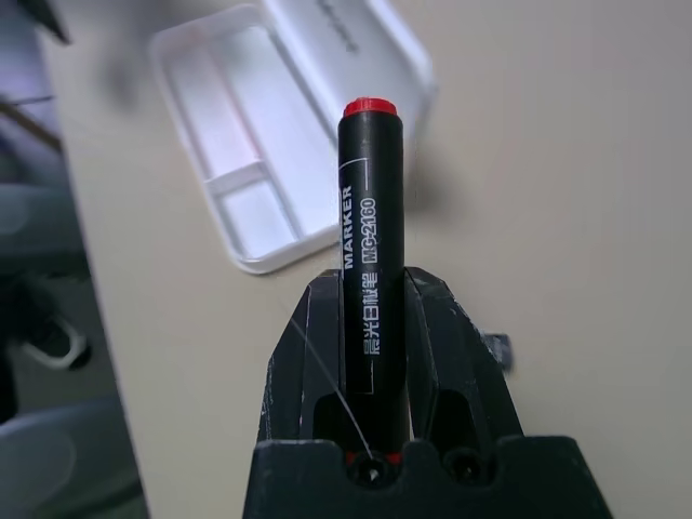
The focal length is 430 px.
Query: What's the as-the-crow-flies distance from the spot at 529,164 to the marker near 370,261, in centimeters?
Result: ~20.2 centimeters
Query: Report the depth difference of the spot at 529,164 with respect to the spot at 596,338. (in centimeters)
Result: ~4.2 centimeters
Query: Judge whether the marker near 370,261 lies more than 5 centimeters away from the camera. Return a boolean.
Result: True
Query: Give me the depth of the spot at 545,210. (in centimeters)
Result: ~24.9 centimeters
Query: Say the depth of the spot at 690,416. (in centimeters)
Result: ~20.3 centimeters
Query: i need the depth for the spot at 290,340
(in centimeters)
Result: ~9.1 centimeters
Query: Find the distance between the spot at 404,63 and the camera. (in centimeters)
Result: ~17.7 centimeters
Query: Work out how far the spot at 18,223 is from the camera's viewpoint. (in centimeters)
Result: ~40.1 centimeters
